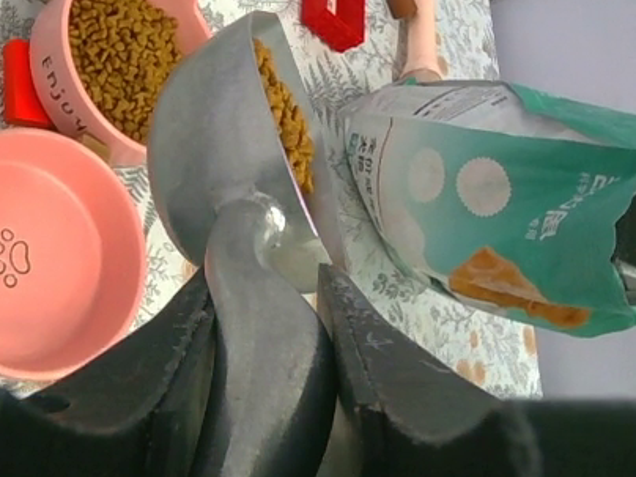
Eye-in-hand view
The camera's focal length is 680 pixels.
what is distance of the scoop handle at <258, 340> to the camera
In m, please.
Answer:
approximately 0.112 metres
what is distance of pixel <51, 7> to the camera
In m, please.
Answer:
approximately 0.376 metres
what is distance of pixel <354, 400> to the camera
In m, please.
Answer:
approximately 0.082 metres
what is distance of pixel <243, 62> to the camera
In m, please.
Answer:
approximately 0.163 metres
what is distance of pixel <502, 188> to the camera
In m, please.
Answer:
approximately 0.459 metres
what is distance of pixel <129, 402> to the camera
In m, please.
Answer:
approximately 0.074 metres
